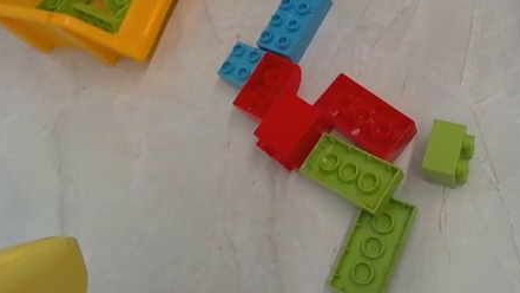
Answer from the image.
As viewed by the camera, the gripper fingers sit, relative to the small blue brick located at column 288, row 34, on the right.
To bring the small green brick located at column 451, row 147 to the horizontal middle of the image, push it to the left.
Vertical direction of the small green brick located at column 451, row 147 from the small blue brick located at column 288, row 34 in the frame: down
